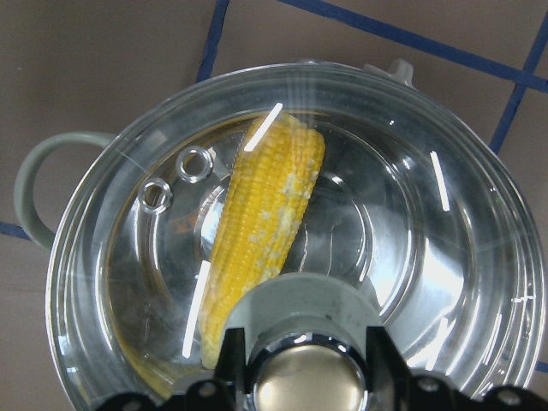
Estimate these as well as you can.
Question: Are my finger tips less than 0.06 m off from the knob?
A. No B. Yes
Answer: B

